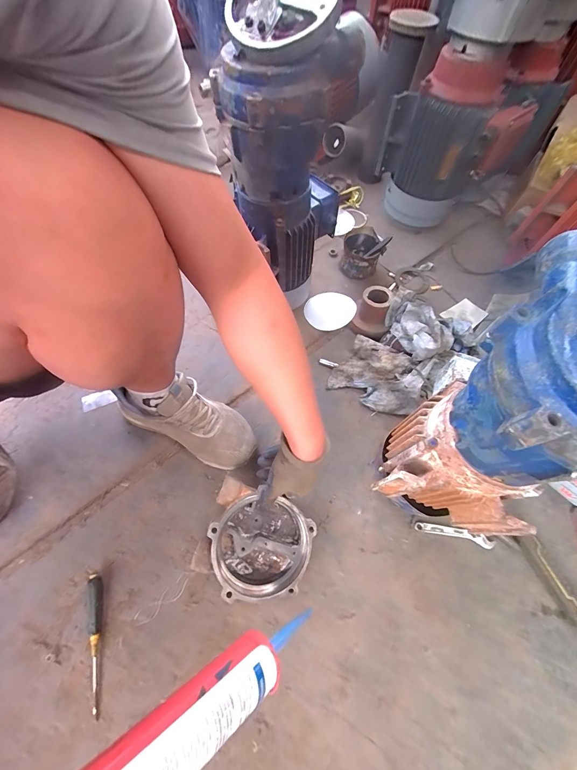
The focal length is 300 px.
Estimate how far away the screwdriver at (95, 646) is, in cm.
47.7
